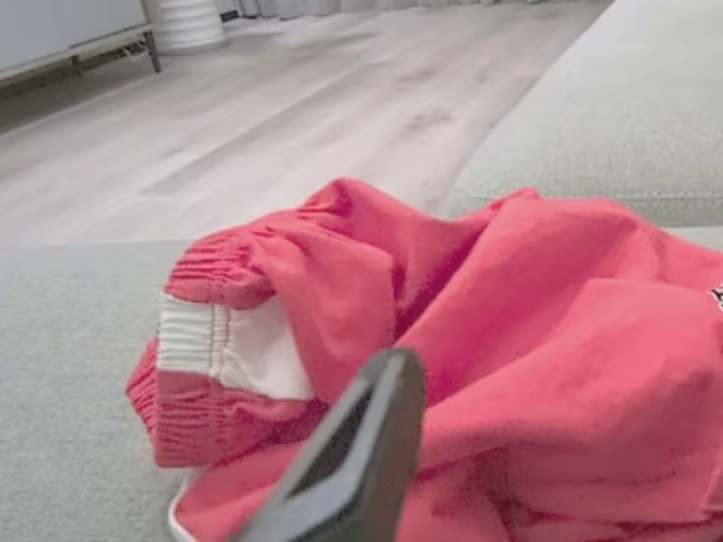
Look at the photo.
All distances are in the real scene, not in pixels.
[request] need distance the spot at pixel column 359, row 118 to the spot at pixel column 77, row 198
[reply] 68.2 centimetres
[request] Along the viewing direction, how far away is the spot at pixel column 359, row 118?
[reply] 235.9 centimetres
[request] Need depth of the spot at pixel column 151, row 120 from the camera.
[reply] 269.1 centimetres
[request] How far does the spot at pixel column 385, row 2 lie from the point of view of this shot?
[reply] 403.9 centimetres
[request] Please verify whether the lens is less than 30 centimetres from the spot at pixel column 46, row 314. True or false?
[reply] false
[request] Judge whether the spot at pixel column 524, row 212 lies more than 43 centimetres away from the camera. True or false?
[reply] false
